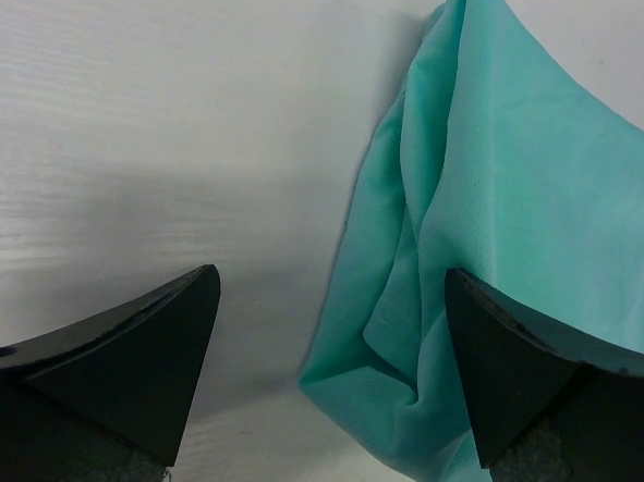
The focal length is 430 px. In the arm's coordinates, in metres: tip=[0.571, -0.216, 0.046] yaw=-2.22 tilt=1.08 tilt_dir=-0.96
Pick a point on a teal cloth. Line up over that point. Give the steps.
Teal cloth: pixel (502, 174)
Spot straight below the gripper: (304, 274)
Offset right in the picture: about 0.080 m
Offset up in the picture: about 0.045 m
Picture right, in the arm's axes = (cos(yaw), sin(yaw)) = (cos(-2.22), sin(-2.22)) = (-0.605, -0.797)
Picture up, in the arm's axes = (-sin(yaw), cos(yaw)) = (0.797, -0.605)
Move = offset right * picture right + offset up * picture up = 0.080 * (-0.605, -0.797) + 0.045 * (0.797, -0.605) = (-0.013, -0.091) m
Goal = tip + move = (0.571, -0.216) + (-0.013, -0.091) = (0.558, -0.307) m
Distance to move = sqrt((-0.013)^2 + (-0.091)^2) = 0.092 m
Lined up before the move (within 0.02 m)? 0.092 >= 0.02, so no
